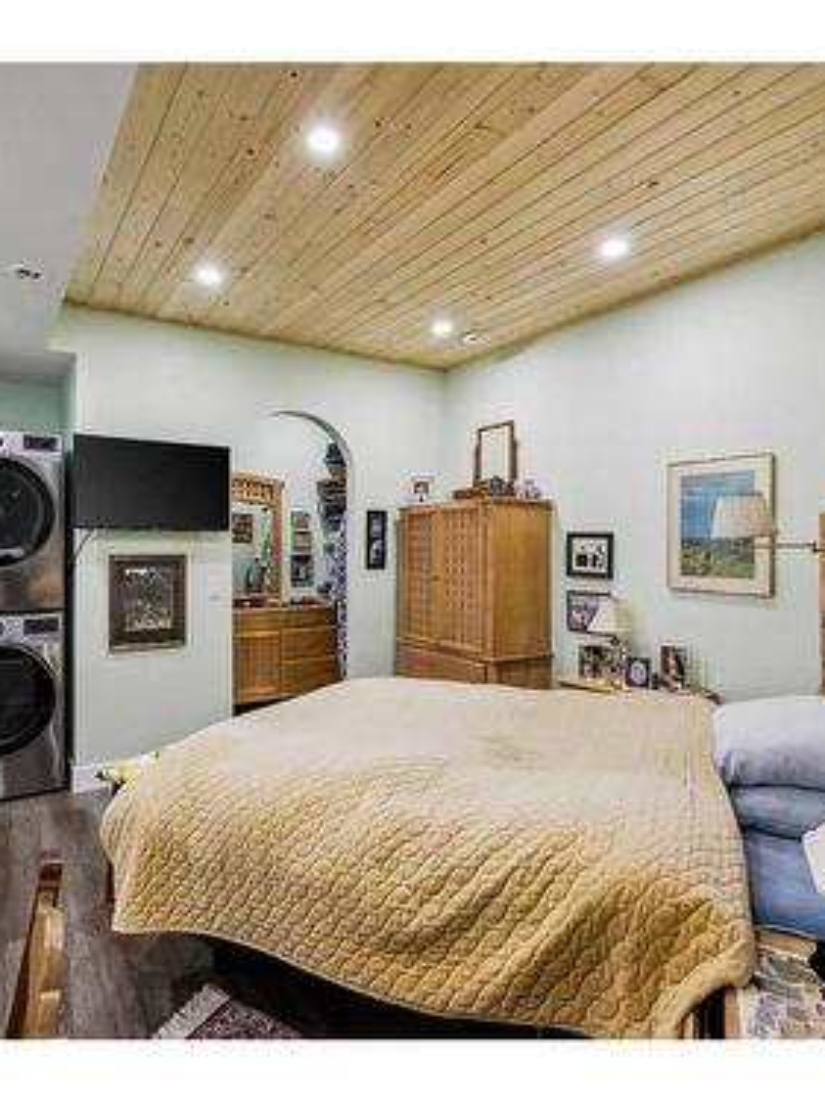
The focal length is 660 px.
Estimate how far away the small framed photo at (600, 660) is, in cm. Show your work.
Edges: (578, 662), (623, 662)
Physical span ≈ 28.3 cm
Apparent span = 623 − 578 = 45 px
Depth = focal length × physical span ÷ apparent span = 660 × 28.3 ÷ 45 = 415.1 cm
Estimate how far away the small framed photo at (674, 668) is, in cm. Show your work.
Edges: (672, 645), (672, 692)
Physical span ≈ 25.9 cm
Apparent span = 692 − 645 = 47 px
Depth = focal length × physical span ÷ apparent span = 660 × 25.9 ÷ 47 = 363.7 cm
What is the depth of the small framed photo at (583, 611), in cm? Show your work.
Edges: (586, 590), (586, 634)
Physical span ≈ 28.9 cm
Apparent span = 634 − 590 = 44 px
Depth = focal length × physical span ÷ apparent span = 660 × 28.9 ÷ 44 = 433.5 cm
